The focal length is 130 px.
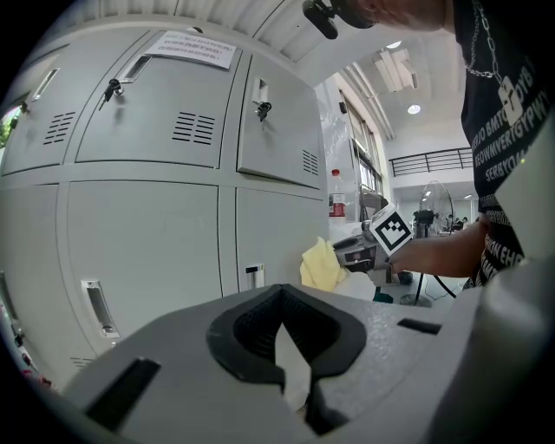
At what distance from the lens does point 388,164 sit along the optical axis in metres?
4.209

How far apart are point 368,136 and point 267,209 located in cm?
574.3

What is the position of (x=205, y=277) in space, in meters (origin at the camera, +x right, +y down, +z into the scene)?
(-0.123, 0.096, 0.193)

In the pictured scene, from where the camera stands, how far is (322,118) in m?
0.544

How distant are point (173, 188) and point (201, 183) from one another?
4.6 cm

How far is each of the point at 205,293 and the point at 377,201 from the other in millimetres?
2097

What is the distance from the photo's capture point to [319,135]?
0.390 meters

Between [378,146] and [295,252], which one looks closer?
[295,252]

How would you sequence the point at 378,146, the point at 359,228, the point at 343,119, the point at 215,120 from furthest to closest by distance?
1. the point at 378,146
2. the point at 343,119
3. the point at 359,228
4. the point at 215,120

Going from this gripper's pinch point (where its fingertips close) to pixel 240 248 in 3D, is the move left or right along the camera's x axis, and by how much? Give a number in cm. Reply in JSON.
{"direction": "left", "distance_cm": 7.8}

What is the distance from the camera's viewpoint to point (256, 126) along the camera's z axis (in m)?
0.237

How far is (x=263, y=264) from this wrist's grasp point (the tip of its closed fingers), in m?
0.160

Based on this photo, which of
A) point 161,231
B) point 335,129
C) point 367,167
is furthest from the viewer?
point 367,167

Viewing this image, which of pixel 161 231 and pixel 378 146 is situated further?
pixel 378 146

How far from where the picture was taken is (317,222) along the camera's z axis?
367mm

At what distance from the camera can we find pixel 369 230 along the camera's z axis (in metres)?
0.208

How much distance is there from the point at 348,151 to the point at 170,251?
936 millimetres

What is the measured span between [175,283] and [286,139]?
37.2 cm

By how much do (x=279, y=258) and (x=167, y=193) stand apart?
245 mm

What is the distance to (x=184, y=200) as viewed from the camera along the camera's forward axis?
176mm

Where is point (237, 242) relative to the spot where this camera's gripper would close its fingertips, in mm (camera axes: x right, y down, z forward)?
(-83, -15, 119)

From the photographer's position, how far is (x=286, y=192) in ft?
0.978

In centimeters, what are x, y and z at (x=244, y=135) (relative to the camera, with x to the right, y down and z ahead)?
(-6.5, -16.4, 22.2)

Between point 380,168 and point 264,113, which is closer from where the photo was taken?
point 264,113

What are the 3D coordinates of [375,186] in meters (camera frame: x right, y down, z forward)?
(3.049, -1.070, 3.500)

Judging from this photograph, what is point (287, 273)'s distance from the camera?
30.0cm

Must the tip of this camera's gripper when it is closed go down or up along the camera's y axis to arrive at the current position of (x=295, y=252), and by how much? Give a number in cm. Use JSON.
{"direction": "down", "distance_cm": 2.5}
